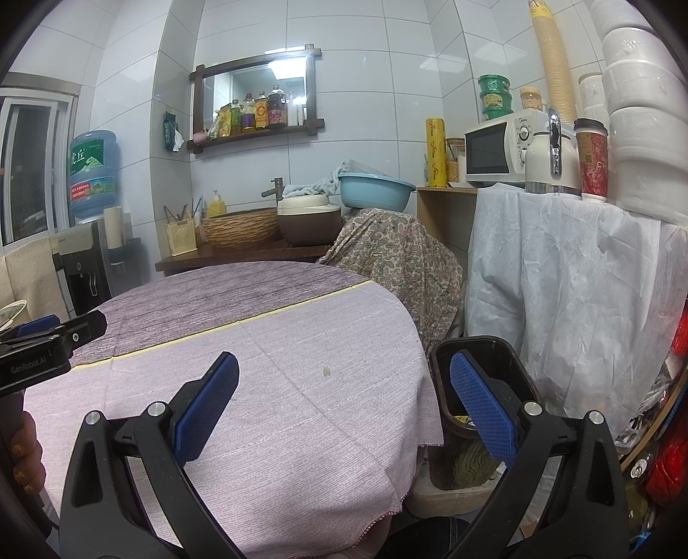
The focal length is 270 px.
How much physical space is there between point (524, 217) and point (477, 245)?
0.199m

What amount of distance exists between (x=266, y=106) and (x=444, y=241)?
122.6cm

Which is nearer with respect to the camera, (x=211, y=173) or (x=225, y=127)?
(x=225, y=127)

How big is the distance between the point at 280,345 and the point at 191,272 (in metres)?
0.531

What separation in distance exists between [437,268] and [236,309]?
82.1cm

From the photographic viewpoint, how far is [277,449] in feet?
0.631

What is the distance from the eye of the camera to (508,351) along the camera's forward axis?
524 millimetres

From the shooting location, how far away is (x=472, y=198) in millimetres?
1084

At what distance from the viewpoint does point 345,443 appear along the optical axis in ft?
0.660

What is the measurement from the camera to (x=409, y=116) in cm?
124.3

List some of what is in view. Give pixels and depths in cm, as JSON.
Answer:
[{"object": "bin", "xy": [507, 364], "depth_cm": 51.9}]

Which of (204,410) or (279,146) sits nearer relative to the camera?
(204,410)

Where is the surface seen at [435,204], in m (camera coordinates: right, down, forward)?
(0.502, -0.405, 1.379)

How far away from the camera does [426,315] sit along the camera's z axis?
3.476ft

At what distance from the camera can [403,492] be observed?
0.174m

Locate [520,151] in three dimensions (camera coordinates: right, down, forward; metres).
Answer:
(0.537, -0.385, 0.611)

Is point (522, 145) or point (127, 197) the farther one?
point (127, 197)

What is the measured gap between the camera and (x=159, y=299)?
0.519 m
